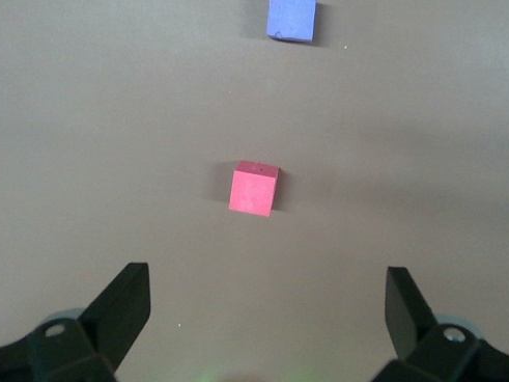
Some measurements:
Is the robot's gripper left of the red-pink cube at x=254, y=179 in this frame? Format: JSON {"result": false}
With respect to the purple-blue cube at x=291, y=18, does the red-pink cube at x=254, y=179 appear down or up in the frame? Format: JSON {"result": "down"}
